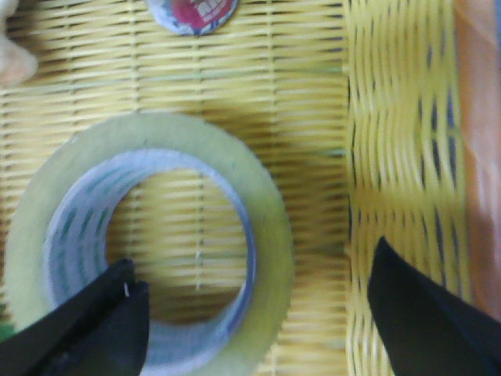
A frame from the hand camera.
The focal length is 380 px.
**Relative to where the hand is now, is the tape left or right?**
left

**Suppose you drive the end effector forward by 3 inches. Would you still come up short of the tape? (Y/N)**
N

